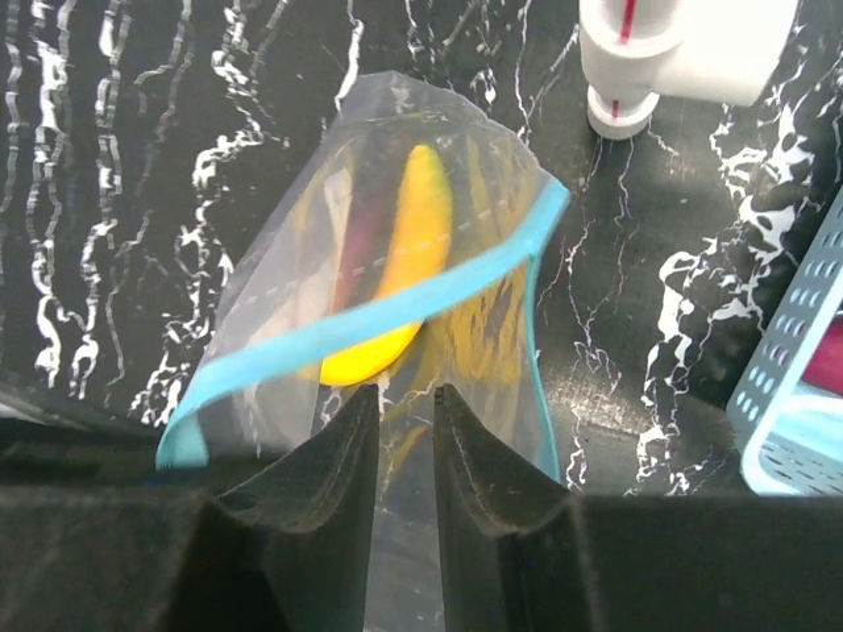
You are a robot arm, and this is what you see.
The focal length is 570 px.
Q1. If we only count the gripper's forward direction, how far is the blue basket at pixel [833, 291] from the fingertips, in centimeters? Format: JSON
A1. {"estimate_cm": 7.5}

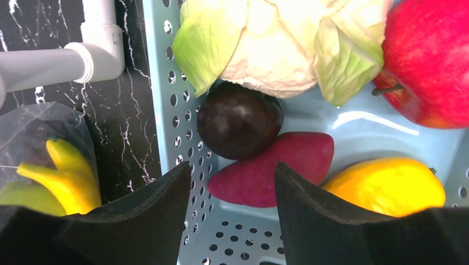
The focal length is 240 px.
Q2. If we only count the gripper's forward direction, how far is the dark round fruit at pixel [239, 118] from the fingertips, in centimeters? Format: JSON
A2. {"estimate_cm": 3.2}

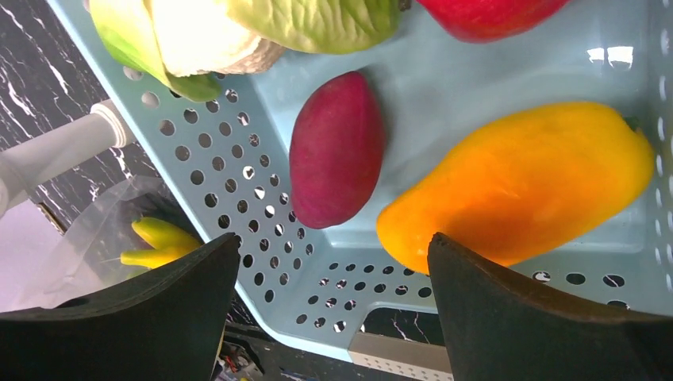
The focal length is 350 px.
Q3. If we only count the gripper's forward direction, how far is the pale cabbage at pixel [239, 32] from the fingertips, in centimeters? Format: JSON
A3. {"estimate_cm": 3.3}

